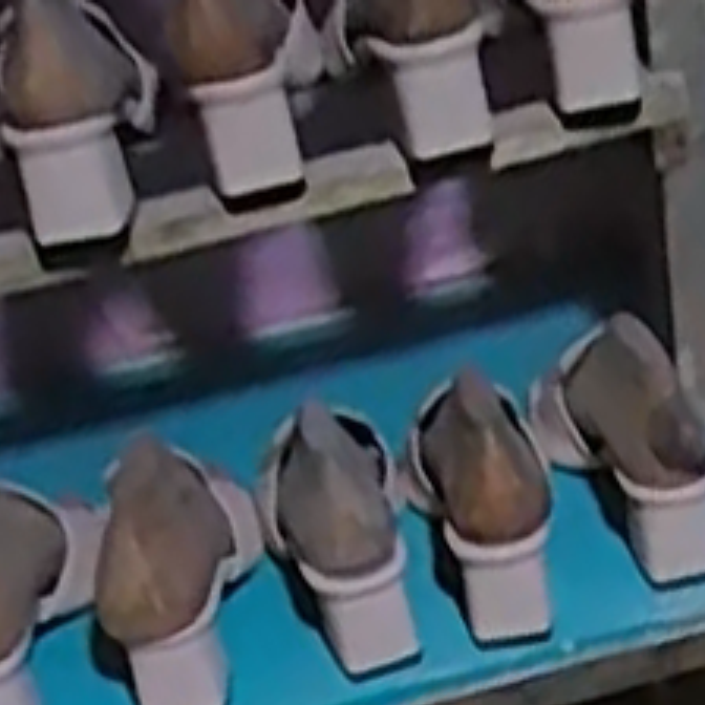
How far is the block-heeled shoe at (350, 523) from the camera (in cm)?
109.0
